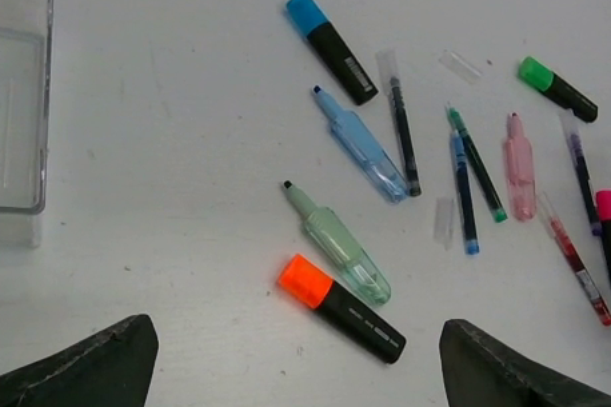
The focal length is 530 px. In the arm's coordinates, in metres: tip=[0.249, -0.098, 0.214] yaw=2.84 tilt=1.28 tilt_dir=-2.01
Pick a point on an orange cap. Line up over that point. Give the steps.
Orange cap: at (307, 284)
Where the gripper would land: (167, 404)
Gap right in the image ≈ 0.082 m
Gap up in the image ≈ 0.083 m
Image right, in the arm's axes = (cos(yaw), sin(yaw)) = (cos(2.84), sin(2.84)) = (-0.955, 0.297)
Image up, in the arm's axes = (-sin(yaw), cos(yaw)) = (-0.297, -0.955)
Move = gap right × image right + gap up × image up = 0.082 × (-0.955, 0.297) + 0.083 × (-0.297, -0.955) = (-0.103, -0.055) m
Goal = tip + move = (0.249, -0.098) + (-0.103, -0.055) = (0.146, -0.153) m
Length of the move = √((-0.103)² + (-0.055)²) = 0.117 m
Lined up to begin with (within 0.02 m)? 0.117 ≥ 0.02, so no
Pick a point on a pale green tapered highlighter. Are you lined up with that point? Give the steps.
Pale green tapered highlighter: at (322, 224)
Where the gripper would land: (167, 404)
Gap right in the image ≈ 0.094 m
Gap up in the image ≈ 0.132 m
Image right, in the arm's axes = (cos(yaw), sin(yaw)) = (cos(2.84), sin(2.84)) = (-0.955, 0.297)
Image up, in the arm's axes = (-sin(yaw), cos(yaw)) = (-0.297, -0.955)
Move = gap right × image right + gap up × image up = 0.094 × (-0.955, 0.297) + 0.132 × (-0.297, -0.955) = (-0.129, -0.098) m
Goal = tip + move = (0.249, -0.098) + (-0.129, -0.098) = (0.120, -0.196) m
Length of the move = √((-0.129)² + (-0.098)²) = 0.162 m
Lined up (within 0.02 m)? 0.162 ≥ 0.02, so no
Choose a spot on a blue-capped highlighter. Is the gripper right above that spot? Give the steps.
Blue-capped highlighter: at (348, 128)
Where the gripper would land: (167, 404)
Gap right in the image ≈ 0.115 m
Gap up in the image ≈ 0.219 m
Image right, in the arm's axes = (cos(yaw), sin(yaw)) = (cos(2.84), sin(2.84)) = (-0.955, 0.297)
Image up, in the arm's axes = (-sin(yaw), cos(yaw)) = (-0.297, -0.955)
Move = gap right × image right + gap up × image up = 0.115 × (-0.955, 0.297) + 0.219 × (-0.297, -0.955) = (-0.175, -0.175) m
Goal = tip + move = (0.249, -0.098) + (-0.175, -0.175) = (0.074, -0.273) m
Length of the move = √((-0.175)² + (-0.175)²) = 0.247 m
Lined up (within 0.02 m)? 0.247 ≥ 0.02, so no
